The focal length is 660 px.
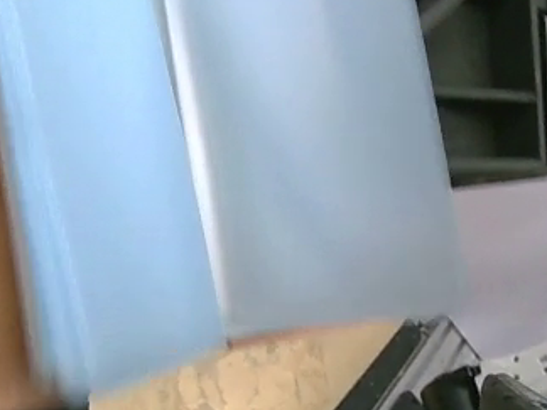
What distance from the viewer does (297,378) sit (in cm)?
67.1

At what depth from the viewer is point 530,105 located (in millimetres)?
200

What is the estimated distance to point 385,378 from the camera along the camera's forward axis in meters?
0.764

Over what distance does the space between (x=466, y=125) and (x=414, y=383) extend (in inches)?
25.65

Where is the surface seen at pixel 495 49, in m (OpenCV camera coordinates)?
(0.071, -0.049, 0.210)

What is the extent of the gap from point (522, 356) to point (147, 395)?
331mm

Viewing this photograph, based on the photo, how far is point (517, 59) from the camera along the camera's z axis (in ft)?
0.671

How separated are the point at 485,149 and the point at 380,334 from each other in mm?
645

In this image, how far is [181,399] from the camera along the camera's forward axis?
22.19 inches

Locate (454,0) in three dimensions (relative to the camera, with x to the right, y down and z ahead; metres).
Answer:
(0.052, -0.058, 0.192)

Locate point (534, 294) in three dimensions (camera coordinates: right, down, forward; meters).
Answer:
(0.352, 0.120, 0.855)

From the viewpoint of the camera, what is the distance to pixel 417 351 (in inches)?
33.00

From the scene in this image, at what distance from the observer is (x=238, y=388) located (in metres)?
0.611

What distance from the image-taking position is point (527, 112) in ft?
0.659

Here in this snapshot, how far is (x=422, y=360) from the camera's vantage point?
2.733 ft

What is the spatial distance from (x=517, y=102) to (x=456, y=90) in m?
0.024
